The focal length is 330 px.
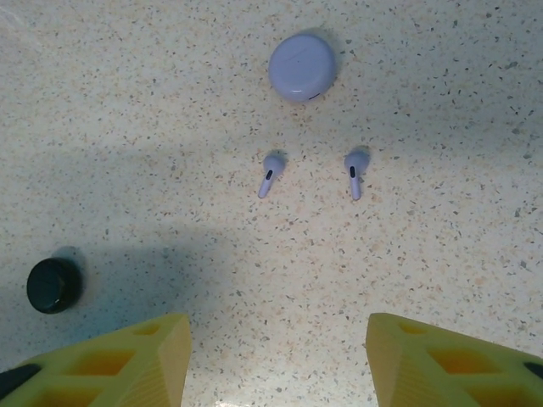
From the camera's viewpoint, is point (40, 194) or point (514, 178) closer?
point (514, 178)

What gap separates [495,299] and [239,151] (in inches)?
8.02

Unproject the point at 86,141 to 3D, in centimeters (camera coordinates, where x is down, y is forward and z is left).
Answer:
(-6.2, 31.3, 17.7)

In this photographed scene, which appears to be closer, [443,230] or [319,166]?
[443,230]

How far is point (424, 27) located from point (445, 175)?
0.350 feet

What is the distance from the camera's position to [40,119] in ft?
1.092

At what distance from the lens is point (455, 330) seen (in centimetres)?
21.0

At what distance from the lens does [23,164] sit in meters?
0.334

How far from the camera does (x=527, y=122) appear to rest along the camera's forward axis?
20.9 centimetres

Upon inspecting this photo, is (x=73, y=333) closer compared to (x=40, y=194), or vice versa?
(x=73, y=333)

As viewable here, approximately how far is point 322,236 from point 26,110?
0.330 m

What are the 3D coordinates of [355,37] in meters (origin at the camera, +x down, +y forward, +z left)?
(-0.127, 0.247, -0.062)

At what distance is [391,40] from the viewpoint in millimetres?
239

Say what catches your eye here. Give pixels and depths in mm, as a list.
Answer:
- purple case (302, 66): 235 mm
- black case (53, 284): 284 mm

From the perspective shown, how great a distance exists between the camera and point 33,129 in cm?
33.4

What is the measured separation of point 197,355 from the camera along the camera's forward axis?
26.0 centimetres

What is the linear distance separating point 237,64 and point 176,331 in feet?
0.791

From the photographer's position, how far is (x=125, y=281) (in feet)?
0.935
